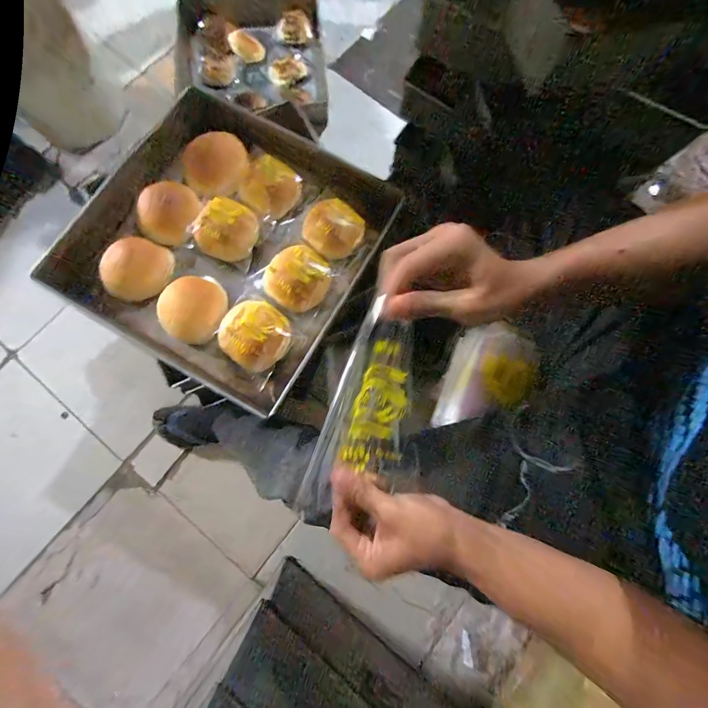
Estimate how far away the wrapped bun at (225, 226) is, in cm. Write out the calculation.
Opposite edges: (198, 215), (254, 246)
Real size ≈ 10.1 cm
Size in the image = √((254 - 198)² + (246 - 215)²) = 64 px
Focal length ≈ 330 px
Depth = focal length × real size / size in the image = 330 × 10.1 / 64 = 52.1 cm
